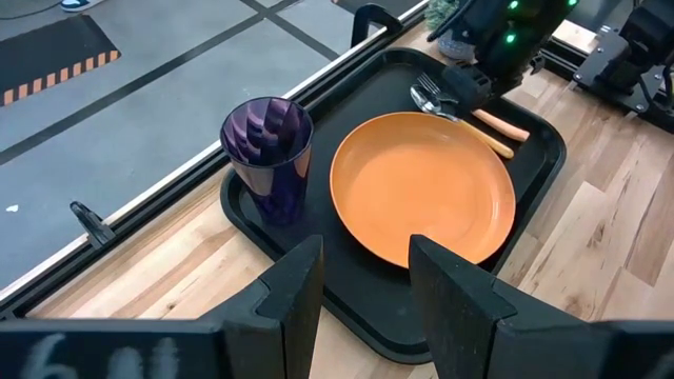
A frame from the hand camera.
- From the hand camera, give the tray seen at (369, 290)'s vertical offset from the gripper centerline. [centimetres] Answer in a sentence.
- Shift 20.3 cm down to line up.
- In order to align with the cup seen at (268, 126), should the arm translate left or right? Tell me briefly.
- Left, I think.
- Give me the range from the camera to the plate seen at (419, 178). [centimetres] Answer in a sentence.
- It's roughly 50.6 cm from the lens.
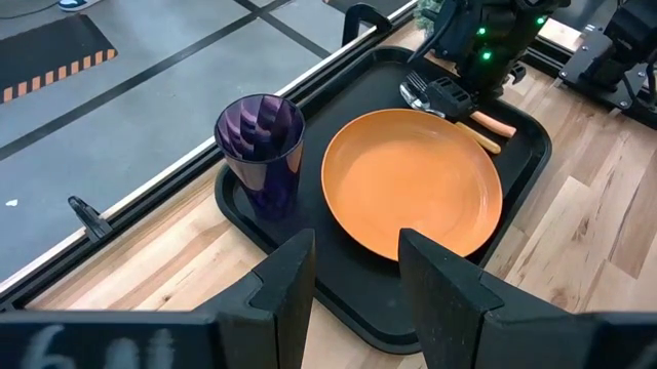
- From the hand camera, give the tray seen at (359, 291)'s vertical offset from the gripper centerline. [centimetres] Answer in a sentence.
- Shift 21.0 cm down to line up.
- In order to align with the cup seen at (261, 124), should the arm translate left or right? Tell me briefly.
- Left, I think.
- Give me the range from the camera to the tray seen at (359, 291). [centimetres] Answer in a sentence.
- It's roughly 41.6 cm from the lens.
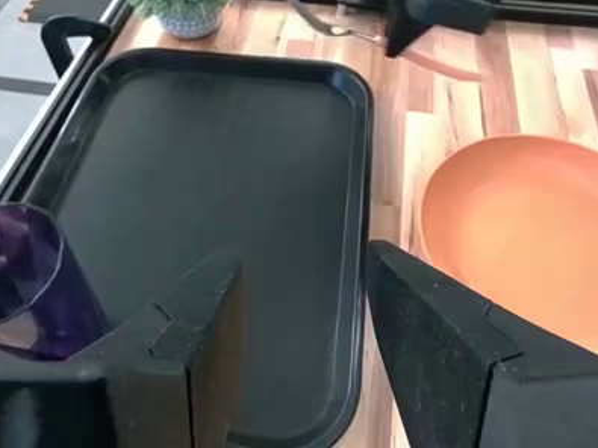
- From the hand camera, give the cup seen at (6, 291)'s vertical offset from the gripper centerline. [centimetres] Answer in a sentence.
- Shift 14.8 cm down to line up.
- In order to align with the cup seen at (6, 291), should the arm translate left or right? Tell me briefly.
- Left, I think.
- Give me the range from the camera to the cup seen at (6, 291). [centimetres] Answer in a sentence.
- It's roughly 36.4 cm from the lens.
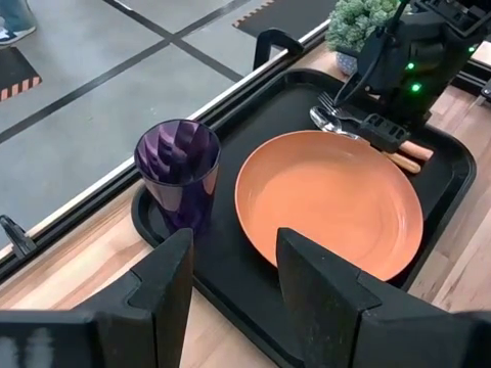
- From the hand camera, give the tray seen at (237, 281)'s vertical offset from the gripper centerline. [centimetres] Answer in a sentence.
- Shift 20.9 cm down to line up.
- In order to align with the cup seen at (178, 147), should the arm translate left or right? Tell me briefly.
- Left, I think.
- Give me the range from the camera to the plate seen at (321, 187). [centimetres] Answer in a sentence.
- It's roughly 50.5 cm from the lens.
